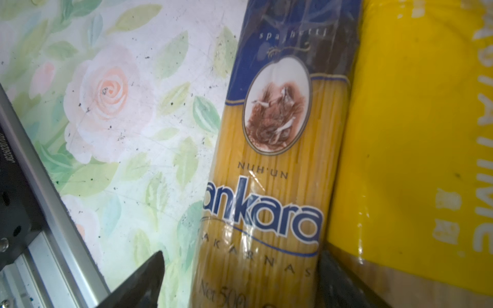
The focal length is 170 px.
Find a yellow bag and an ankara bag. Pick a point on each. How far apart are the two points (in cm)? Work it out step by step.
Yellow bag: at (413, 133), depth ≈ 8.4 cm
Ankara bag: at (280, 160), depth ≈ 9.4 cm
Offset in the image plane ≈ 6.4 cm
Depth offset = 9.4 − 8.4 = 1.0 cm
Straight-line distance = √(offset in the image plane² + depth offset²) = √(6.4² + 1.0²) = 6.5 cm
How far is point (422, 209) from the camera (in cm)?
7.9
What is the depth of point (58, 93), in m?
0.18
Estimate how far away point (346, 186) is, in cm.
9.8
